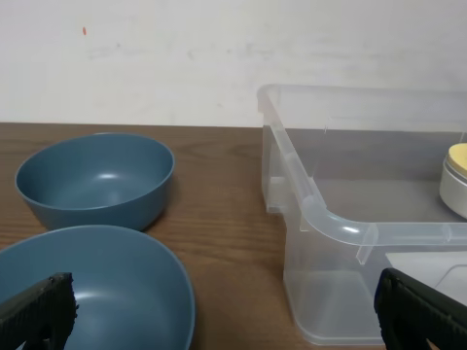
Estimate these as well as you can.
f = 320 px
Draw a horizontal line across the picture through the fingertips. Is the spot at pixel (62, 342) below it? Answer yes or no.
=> Yes.
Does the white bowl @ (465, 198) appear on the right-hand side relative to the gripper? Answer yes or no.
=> Yes.
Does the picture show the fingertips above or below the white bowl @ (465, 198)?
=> The fingertips appear below the white bowl @ (465, 198) in the picture.
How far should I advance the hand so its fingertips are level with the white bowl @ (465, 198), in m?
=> Roughly 0.241 metres ahead of the tips.
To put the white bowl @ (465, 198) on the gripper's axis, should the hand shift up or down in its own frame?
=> It's down in the gripper's frame.
